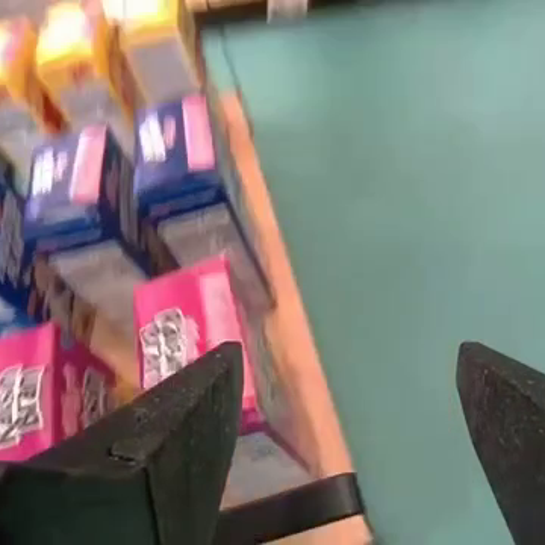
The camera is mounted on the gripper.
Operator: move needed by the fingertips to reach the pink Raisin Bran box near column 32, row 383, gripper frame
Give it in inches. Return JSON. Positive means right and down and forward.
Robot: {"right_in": -4.4, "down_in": 1.7, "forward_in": 2.3}
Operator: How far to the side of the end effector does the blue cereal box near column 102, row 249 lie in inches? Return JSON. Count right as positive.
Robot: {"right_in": -4.5}
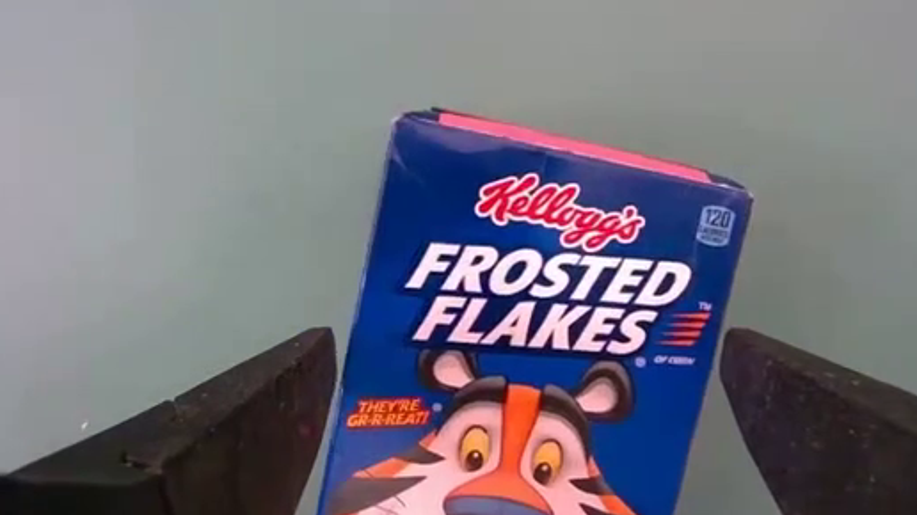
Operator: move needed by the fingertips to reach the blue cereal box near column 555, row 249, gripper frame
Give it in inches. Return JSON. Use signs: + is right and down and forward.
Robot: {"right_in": 0.1, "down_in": -0.8, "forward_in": 0.1}
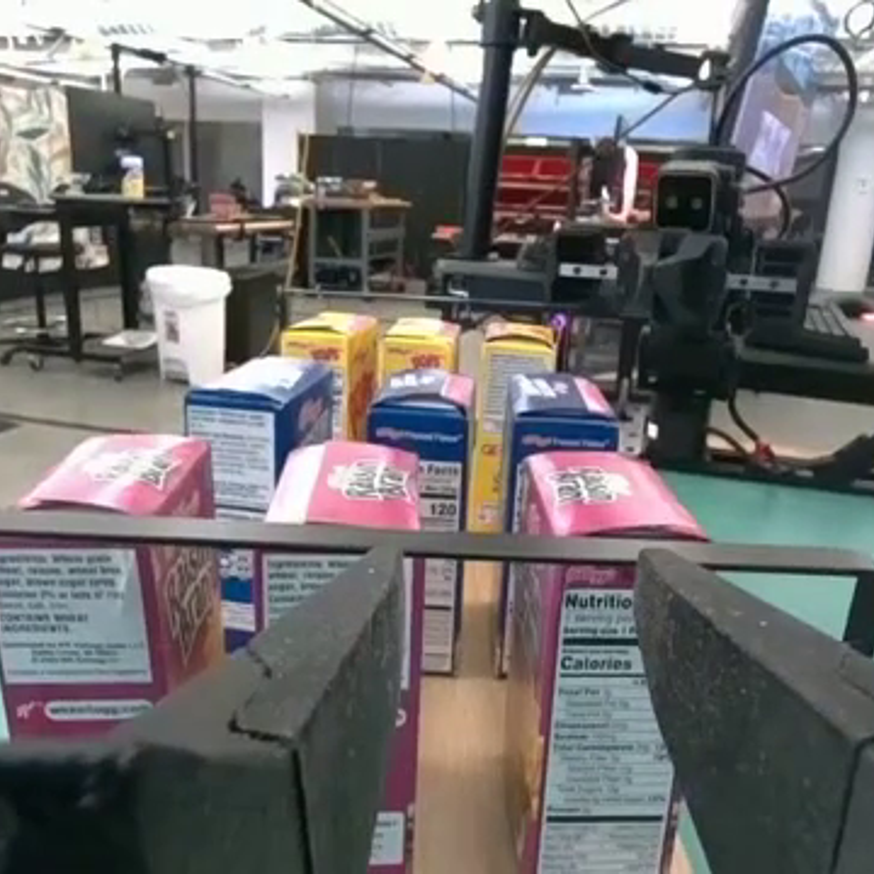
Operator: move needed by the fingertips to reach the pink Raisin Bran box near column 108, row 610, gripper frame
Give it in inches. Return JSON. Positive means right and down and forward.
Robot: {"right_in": -3.8, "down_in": 1.9, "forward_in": 2.8}
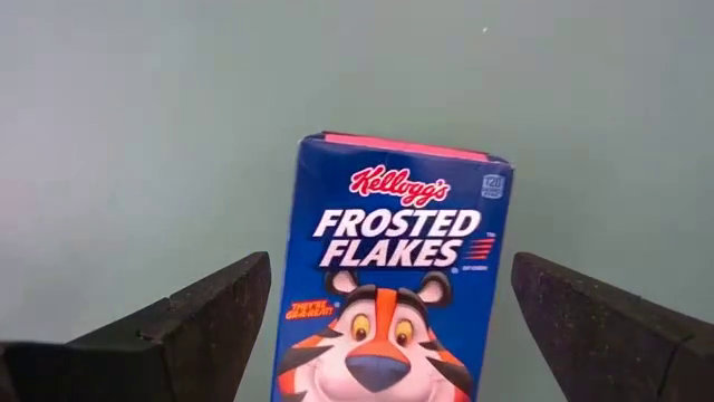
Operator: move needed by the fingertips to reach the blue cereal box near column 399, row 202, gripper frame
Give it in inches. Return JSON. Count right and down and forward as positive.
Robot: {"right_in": 0.1, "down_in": -0.7, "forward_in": 0.4}
